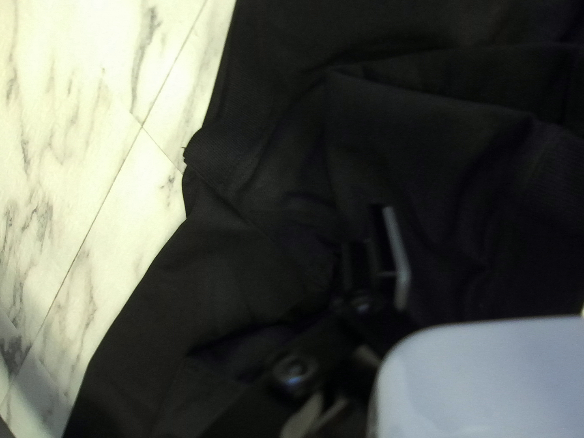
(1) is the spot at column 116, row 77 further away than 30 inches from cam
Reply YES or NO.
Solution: NO
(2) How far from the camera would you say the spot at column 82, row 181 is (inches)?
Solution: That's 14.4 inches.
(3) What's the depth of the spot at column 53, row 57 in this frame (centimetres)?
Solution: 35.0 centimetres or so.
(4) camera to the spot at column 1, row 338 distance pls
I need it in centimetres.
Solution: Roughly 50.7 centimetres.
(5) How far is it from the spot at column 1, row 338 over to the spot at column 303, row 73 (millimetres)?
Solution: Just about 481 millimetres.
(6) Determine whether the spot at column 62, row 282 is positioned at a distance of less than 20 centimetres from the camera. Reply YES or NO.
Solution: NO
